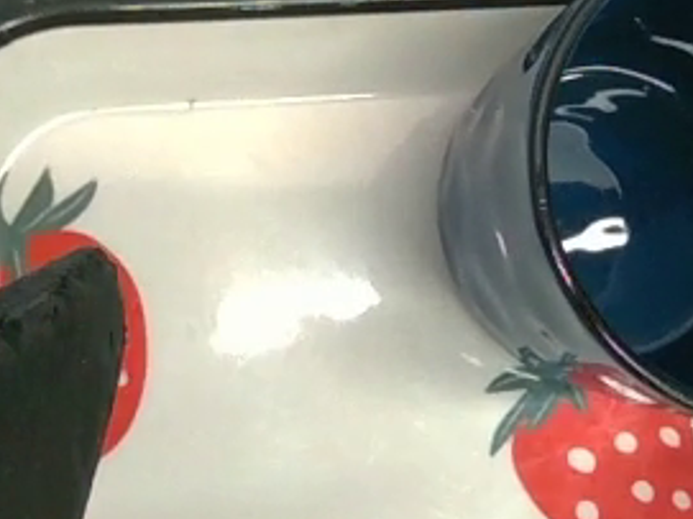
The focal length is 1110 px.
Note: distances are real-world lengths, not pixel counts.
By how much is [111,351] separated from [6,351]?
0.03 m

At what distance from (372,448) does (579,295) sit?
9.6 cm

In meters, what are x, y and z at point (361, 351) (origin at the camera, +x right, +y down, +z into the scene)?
(0.004, 0.021, 0.260)

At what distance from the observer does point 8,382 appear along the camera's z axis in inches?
4.65

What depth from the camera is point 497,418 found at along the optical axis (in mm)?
264

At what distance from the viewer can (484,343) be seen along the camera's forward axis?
0.27m

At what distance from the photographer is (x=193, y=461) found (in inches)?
9.96

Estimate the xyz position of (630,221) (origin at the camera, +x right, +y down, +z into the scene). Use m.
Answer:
(0.069, -0.009, 0.263)

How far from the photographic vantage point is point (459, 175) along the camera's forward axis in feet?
0.77

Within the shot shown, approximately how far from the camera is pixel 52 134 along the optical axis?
0.25 metres

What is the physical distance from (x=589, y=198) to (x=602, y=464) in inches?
2.53

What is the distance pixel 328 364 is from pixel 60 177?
0.07m

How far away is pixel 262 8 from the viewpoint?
26.0cm

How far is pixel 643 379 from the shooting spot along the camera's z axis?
0.596 feet

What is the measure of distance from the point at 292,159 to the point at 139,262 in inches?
1.62

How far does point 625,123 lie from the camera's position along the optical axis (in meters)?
0.26

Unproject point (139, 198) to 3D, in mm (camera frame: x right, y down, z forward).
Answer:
(-45, -14, 253)
